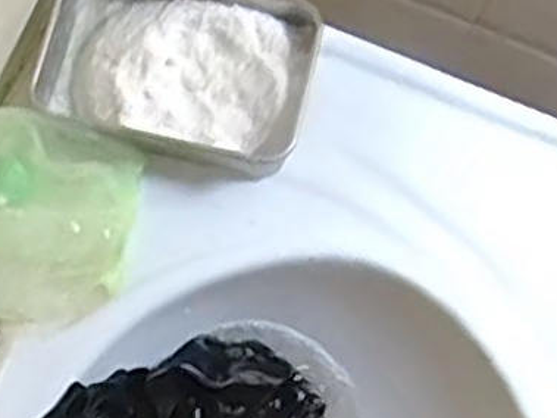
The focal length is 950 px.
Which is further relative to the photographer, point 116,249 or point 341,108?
point 341,108

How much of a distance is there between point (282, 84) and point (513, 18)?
281 mm

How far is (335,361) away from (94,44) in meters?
0.24

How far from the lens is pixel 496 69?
789 millimetres

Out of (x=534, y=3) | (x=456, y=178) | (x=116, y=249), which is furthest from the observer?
(x=534, y=3)

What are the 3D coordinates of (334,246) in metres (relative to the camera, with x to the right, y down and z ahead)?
(0.029, 0.021, 0.530)

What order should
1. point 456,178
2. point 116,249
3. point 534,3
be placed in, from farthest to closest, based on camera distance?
point 534,3 → point 456,178 → point 116,249

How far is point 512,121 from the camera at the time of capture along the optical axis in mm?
557

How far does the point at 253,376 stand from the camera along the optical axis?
1.841 ft

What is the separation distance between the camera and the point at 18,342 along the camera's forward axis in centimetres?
50.3

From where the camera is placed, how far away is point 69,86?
543 mm

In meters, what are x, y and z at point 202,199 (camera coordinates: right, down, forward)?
(-0.043, -0.005, 0.532)

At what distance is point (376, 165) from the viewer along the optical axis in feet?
1.79

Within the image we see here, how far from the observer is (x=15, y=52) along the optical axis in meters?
0.53

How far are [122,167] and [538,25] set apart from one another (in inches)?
14.29

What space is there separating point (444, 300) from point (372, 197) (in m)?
0.07

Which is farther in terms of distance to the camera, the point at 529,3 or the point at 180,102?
the point at 529,3

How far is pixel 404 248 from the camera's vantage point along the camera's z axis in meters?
0.53

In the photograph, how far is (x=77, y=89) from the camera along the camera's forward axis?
538mm

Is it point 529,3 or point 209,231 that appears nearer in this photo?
point 209,231

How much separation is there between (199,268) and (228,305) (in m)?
0.06

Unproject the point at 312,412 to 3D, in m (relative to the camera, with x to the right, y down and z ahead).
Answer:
(0.019, 0.120, 0.568)

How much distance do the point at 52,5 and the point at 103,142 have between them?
8.7 centimetres
